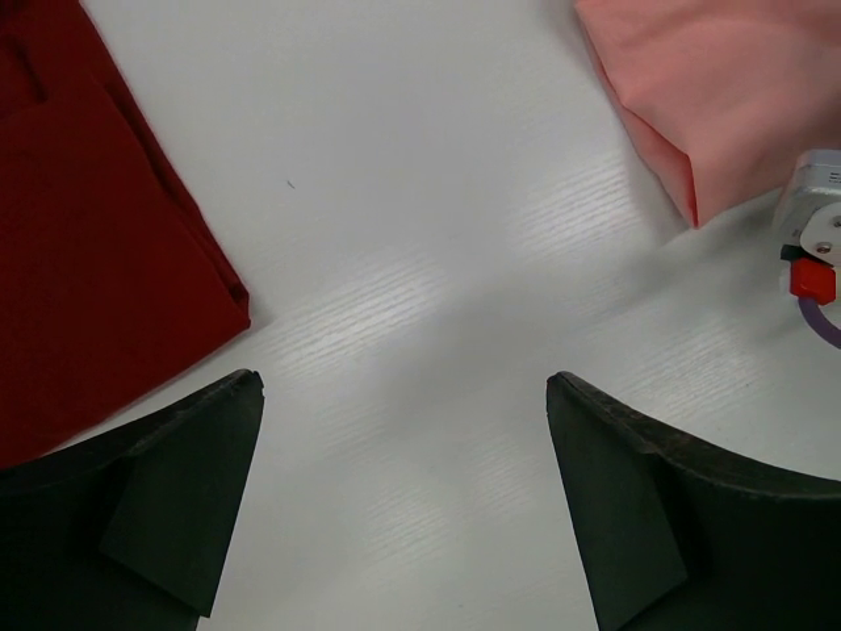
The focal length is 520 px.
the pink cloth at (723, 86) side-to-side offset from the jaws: Right 7.1 inches
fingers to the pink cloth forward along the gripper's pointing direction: 8.3 inches
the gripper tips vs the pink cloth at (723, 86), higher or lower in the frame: Lower
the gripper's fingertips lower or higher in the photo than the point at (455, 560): Higher
